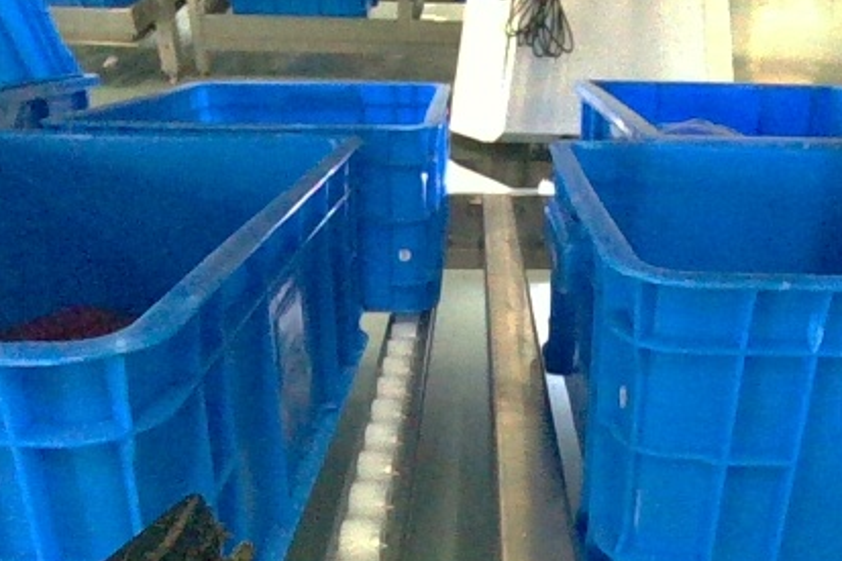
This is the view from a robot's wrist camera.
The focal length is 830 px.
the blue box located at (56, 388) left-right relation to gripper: left
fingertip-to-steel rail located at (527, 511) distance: 30.5cm
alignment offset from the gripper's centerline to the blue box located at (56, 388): left 13.3cm; down 5.8cm
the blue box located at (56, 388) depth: 23.0cm
